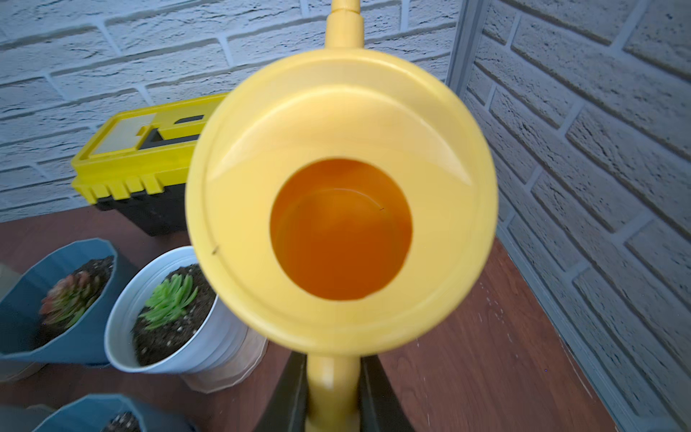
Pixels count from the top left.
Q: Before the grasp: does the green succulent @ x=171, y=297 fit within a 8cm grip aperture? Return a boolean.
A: true
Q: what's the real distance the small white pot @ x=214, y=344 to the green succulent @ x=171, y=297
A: I'd say 7.8cm.
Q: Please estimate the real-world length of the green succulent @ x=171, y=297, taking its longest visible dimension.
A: About 6.7cm, I think.
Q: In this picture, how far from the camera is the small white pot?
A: It's 25.8cm away.
